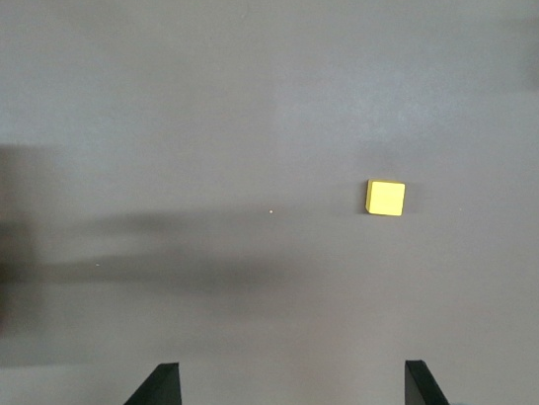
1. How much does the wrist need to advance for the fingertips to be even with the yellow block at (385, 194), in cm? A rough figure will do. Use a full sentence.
In the gripper's forward direction, the gap from the tips to the yellow block at (385, 194) measures 42 cm.
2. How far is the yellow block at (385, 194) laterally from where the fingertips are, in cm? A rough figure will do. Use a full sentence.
The TCP must translate sideways to align with the yellow block at (385, 194), by 12 cm to the right.
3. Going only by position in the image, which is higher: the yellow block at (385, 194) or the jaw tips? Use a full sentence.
The yellow block at (385, 194) is higher in the image.
